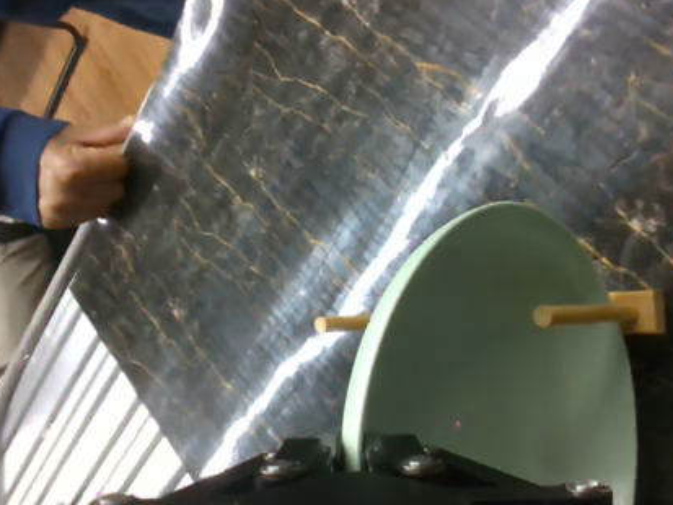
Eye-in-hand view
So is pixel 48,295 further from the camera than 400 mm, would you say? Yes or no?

Yes.

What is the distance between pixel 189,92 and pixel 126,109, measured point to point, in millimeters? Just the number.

1585

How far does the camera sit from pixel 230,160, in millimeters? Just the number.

594

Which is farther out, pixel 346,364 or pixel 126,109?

pixel 126,109

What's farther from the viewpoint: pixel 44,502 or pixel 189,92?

pixel 44,502

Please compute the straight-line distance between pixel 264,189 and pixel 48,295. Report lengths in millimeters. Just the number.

322

